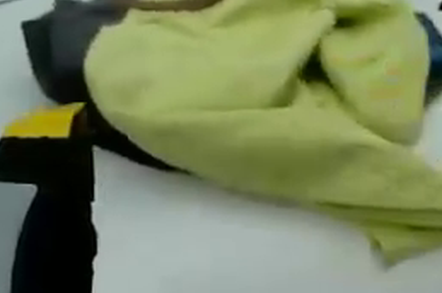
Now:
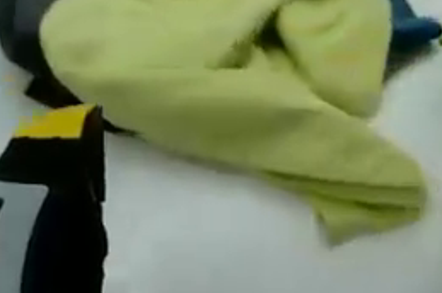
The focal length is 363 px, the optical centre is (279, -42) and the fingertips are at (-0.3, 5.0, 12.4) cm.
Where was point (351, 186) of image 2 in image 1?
[401, 211]
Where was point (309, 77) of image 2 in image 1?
[355, 110]
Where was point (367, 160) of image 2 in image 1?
[419, 189]
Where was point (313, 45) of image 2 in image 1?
[357, 79]
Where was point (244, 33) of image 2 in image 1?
[291, 69]
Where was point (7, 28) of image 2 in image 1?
[44, 62]
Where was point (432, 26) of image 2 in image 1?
out of view
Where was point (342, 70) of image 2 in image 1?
[385, 103]
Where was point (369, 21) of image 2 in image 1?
[408, 53]
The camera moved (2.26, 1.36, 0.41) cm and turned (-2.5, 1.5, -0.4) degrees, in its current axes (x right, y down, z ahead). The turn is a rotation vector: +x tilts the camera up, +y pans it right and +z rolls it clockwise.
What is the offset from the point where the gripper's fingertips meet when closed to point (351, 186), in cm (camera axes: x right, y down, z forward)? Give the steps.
Match in image 1: (401, 211)
Lens distortion: too large to triangulate
Estimated depth ≈ 13.8 cm
Right of the camera ≈ 3.2 cm
Down from the camera ≈ 10.3 cm
From the fingertips = (right, down, depth) - fingertips = (3.2, 10.3, 13.8) - (-0.3, 5.0, 12.4) = (3.5, 5.3, 1.4) cm
Is that point where the fingertips would close? no
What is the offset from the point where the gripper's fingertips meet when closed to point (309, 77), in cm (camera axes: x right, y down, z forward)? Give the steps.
Match in image 1: (355, 110)
Lens distortion: too large to triangulate
Estimated depth ≈ 20.4 cm
Right of the camera ≈ 1.7 cm
Down from the camera ≈ 7.0 cm
From the fingertips = (right, down, depth) - fingertips = (1.7, 7.0, 20.4) - (-0.3, 5.0, 12.4) = (2.0, 2.0, 8.0) cm
Is that point where the fingertips would close? no
